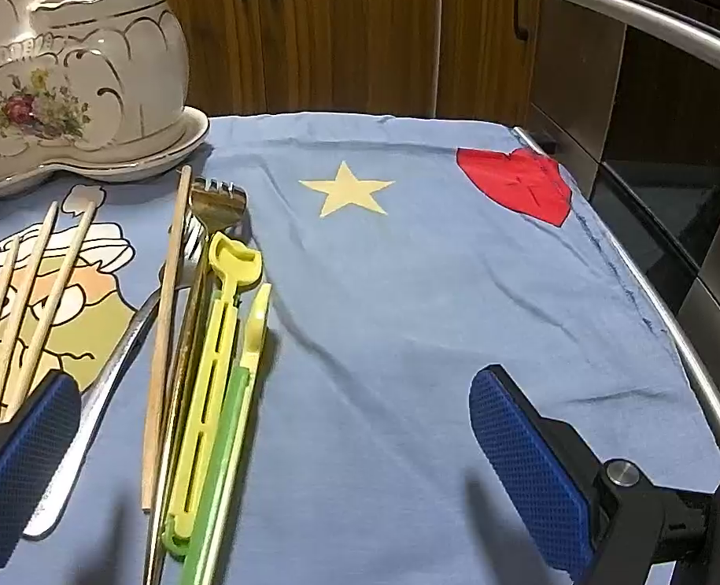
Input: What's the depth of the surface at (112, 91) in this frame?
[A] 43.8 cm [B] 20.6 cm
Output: B
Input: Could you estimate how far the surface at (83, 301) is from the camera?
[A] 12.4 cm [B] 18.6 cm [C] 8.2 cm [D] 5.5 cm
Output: B
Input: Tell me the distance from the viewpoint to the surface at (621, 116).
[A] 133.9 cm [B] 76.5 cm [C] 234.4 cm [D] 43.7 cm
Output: D
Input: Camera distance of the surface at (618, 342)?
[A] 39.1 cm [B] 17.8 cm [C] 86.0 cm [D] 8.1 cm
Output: B
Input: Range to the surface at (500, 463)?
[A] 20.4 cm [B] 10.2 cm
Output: B
